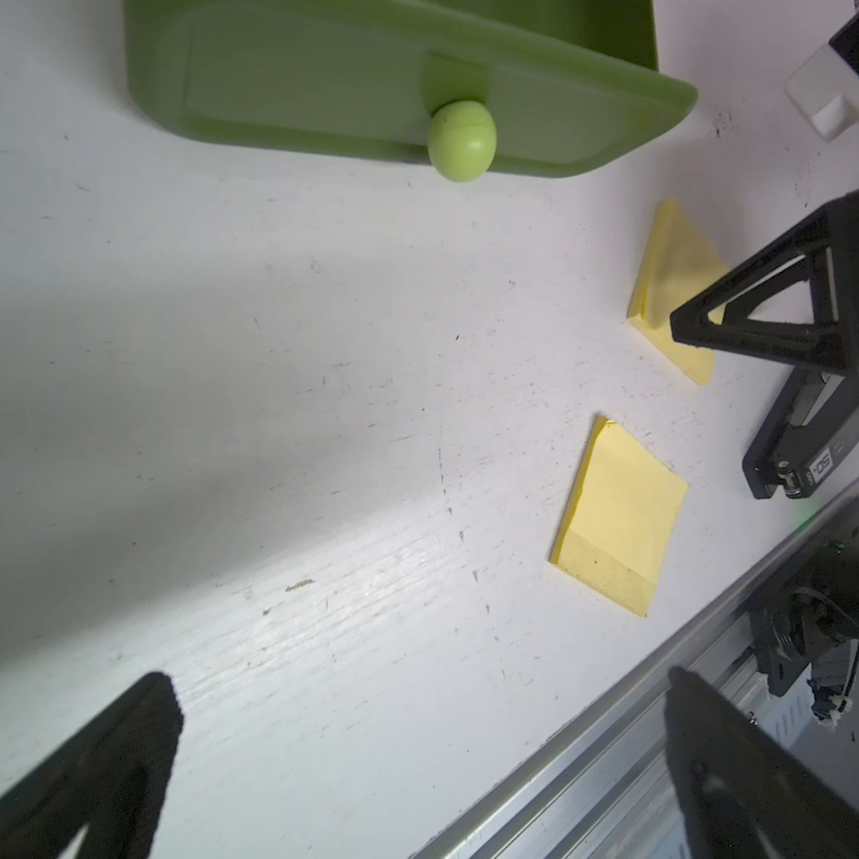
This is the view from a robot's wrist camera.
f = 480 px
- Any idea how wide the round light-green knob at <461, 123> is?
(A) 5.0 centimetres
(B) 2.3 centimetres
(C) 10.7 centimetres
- B
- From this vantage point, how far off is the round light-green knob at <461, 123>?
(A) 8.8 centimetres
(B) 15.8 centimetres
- B
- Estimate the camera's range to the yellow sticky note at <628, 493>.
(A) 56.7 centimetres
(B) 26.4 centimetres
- B
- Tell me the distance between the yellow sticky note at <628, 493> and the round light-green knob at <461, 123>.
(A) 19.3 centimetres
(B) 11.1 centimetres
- A
